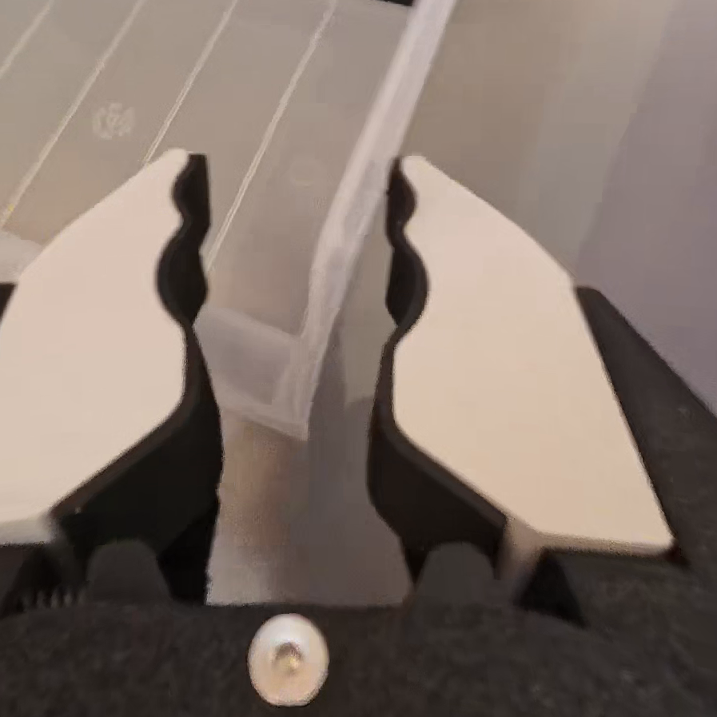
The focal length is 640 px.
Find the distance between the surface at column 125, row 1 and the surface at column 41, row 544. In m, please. 0.220
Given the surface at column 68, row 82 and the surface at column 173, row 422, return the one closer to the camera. surface at column 173, row 422
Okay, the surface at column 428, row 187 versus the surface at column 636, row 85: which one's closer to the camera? surface at column 428, row 187
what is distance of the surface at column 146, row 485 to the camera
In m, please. 0.070
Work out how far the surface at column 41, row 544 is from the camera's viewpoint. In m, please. 0.064
